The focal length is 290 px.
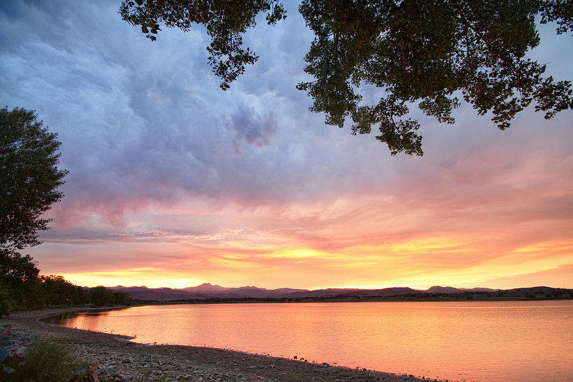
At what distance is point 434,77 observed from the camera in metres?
7.65

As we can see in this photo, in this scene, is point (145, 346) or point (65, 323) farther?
point (65, 323)

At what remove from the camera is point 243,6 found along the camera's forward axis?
7.03 m

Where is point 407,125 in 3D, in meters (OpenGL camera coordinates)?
(3.96, 2.13, -9.59)

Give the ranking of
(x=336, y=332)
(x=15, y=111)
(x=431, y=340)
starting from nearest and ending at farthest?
1. (x=15, y=111)
2. (x=431, y=340)
3. (x=336, y=332)

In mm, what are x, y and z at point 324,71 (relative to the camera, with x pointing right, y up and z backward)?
(1335, 4206, -10352)

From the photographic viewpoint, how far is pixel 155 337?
1636 inches

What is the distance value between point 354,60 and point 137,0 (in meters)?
6.22

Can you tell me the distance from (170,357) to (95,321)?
6249 cm

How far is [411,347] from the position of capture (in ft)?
107

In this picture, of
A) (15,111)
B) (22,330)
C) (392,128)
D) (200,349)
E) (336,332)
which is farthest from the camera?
(336,332)

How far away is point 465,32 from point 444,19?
140 cm

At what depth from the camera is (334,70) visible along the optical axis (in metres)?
10.1

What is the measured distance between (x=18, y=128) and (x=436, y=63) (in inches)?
910

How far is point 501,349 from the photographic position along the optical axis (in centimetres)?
3139

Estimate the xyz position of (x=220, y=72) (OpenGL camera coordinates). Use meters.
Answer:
(-1.99, 3.56, -8.85)

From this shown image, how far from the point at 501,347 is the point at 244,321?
5883 centimetres

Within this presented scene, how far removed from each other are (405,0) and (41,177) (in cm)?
2086

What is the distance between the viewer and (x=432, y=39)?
22.4ft

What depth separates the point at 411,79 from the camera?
26.4 feet

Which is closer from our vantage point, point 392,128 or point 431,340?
point 392,128

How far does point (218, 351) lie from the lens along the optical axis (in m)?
26.3

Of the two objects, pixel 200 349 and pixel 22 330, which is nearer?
pixel 200 349
